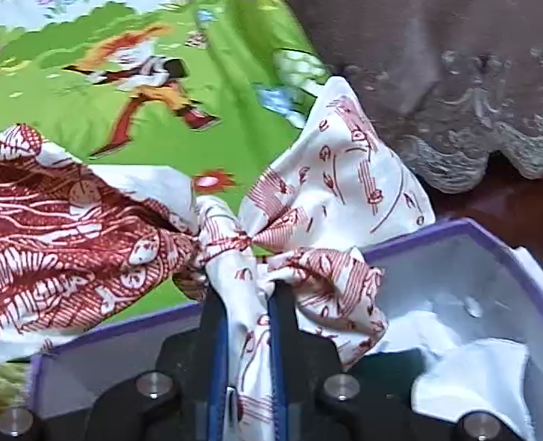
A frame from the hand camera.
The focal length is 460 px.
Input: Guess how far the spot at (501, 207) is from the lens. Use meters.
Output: 1.096 m from the camera.
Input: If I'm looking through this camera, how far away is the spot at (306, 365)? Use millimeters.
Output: Somewhere near 90 mm.
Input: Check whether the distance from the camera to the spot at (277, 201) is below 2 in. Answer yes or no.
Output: no
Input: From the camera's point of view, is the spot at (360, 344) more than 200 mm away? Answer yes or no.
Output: no
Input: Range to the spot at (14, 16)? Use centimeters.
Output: Close to 59.7 cm.
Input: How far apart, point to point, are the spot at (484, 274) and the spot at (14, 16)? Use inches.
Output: Around 28.7 in.
